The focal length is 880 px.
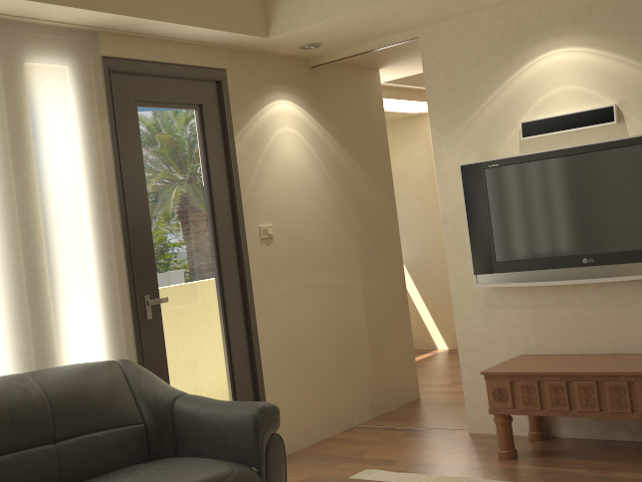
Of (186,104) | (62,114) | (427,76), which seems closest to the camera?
(62,114)

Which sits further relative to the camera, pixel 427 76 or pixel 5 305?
pixel 427 76

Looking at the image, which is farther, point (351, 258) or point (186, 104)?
point (351, 258)

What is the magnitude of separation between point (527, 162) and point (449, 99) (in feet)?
2.30

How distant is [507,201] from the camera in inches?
208

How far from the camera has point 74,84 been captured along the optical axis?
14.8ft

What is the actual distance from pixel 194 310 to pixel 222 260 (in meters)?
0.37

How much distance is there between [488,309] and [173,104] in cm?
230

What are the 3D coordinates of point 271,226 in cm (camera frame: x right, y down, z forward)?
(-32, -9, 570)

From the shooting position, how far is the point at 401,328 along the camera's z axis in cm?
686

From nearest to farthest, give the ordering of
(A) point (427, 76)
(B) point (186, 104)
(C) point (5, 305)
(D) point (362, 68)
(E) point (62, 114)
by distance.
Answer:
1. (C) point (5, 305)
2. (E) point (62, 114)
3. (B) point (186, 104)
4. (A) point (427, 76)
5. (D) point (362, 68)

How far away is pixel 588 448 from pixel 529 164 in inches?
64.2

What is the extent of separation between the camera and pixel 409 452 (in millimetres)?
5366

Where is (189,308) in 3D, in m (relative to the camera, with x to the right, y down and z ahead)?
(-0.77, 0.39, 5.14)

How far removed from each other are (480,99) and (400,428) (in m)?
2.25

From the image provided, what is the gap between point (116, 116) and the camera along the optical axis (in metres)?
4.78

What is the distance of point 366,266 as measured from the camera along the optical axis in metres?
6.56

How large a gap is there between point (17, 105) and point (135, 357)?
1.45 metres

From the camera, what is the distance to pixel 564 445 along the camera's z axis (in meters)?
5.14

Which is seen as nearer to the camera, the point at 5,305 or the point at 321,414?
the point at 5,305

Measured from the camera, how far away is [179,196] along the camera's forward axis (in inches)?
203

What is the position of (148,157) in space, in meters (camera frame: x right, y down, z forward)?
(-0.98, -0.47, 4.99)

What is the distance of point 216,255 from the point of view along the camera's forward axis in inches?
210
